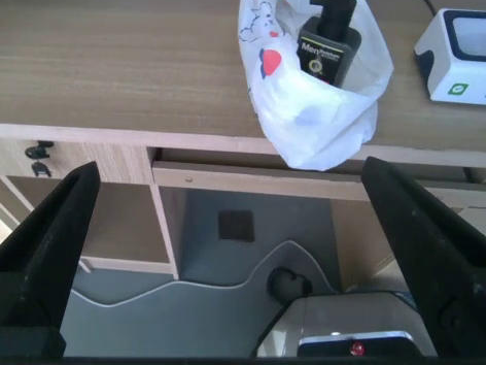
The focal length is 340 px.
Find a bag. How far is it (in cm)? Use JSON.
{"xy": [317, 117], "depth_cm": 32.7}
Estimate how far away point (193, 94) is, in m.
0.452
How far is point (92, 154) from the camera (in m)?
0.492
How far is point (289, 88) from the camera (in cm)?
31.8
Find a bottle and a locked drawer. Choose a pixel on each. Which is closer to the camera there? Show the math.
Bottle: at (328, 40), depth ≈ 35.7 cm
Locked drawer: at (36, 152), depth ≈ 45.9 cm
Comparison: 35.7 < 45.9
Closer: bottle
